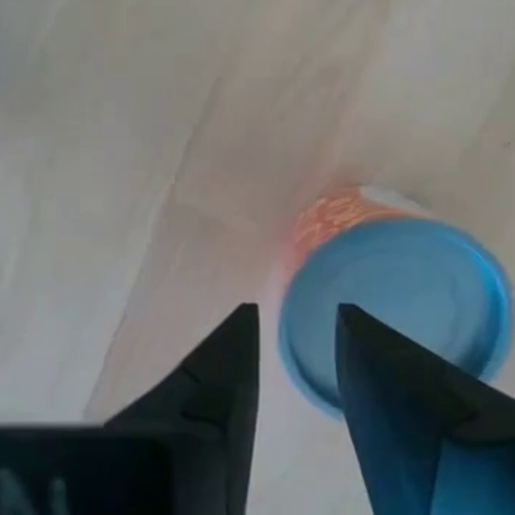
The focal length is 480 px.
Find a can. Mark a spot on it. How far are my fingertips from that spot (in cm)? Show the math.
Where the fingertips would meet: at (290, 330), depth ≈ 10.9 cm
Can: at (382, 258), depth ≈ 13.3 cm
Ahead = object depth - fingertip depth = 13.3 - 10.9 = 2.4 cm
Right of the fingertips ≈ 2.8 cm
Down from the fingertips ≈ -1.6 cm
Total distance = sqrt(ahead^2 + right^2 + down^2) = sqrt(2.4^2 + 2.8^2 + (-1.6)^2) = 4.0 cm
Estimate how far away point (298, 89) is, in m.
0.17
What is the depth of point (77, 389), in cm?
21.4
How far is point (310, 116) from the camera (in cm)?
17.6
